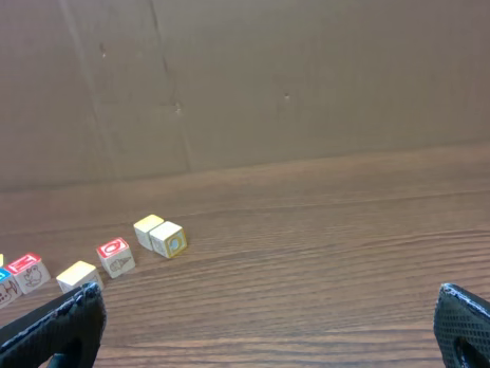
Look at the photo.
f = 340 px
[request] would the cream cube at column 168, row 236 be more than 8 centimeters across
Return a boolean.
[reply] false
